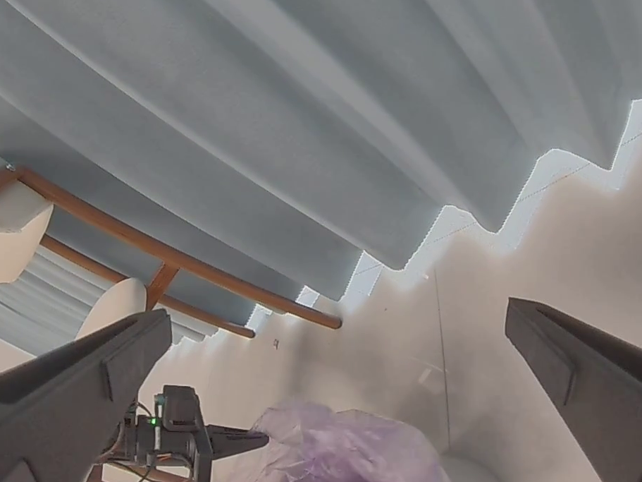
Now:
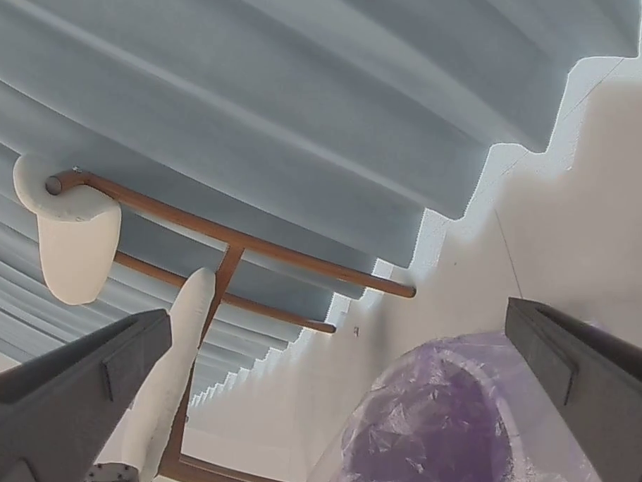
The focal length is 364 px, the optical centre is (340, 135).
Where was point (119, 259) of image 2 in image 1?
[45, 244]
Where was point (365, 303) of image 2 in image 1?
[287, 320]
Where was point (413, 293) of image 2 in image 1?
[338, 324]
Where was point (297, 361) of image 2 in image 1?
[212, 353]
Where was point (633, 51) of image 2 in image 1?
[607, 161]
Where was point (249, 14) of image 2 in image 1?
[225, 33]
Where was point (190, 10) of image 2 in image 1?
[159, 17]
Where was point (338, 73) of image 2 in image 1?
[309, 114]
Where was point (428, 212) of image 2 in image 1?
[366, 256]
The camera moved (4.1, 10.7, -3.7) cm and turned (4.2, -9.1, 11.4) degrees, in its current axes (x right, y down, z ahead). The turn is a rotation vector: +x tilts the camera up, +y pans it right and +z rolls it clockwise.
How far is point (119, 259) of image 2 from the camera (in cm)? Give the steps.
In image 1: (45, 244)
Lens distortion: too large to triangulate
Depth by eye ~ 74.5 cm
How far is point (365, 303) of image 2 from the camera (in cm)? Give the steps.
In image 1: (287, 320)
Lens distortion: too large to triangulate
Depth by eye ~ 82.9 cm
